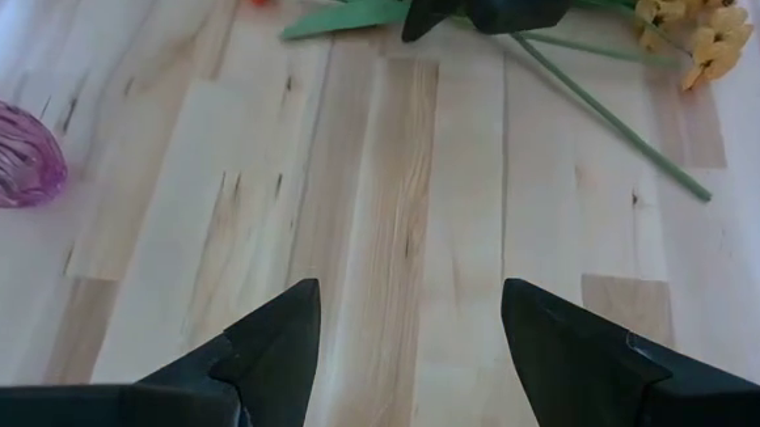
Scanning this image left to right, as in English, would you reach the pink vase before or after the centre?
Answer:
before
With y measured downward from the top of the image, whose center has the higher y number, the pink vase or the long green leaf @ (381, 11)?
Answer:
the pink vase
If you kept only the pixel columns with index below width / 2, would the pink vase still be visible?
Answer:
yes
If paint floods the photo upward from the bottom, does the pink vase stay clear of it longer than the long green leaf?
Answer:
no
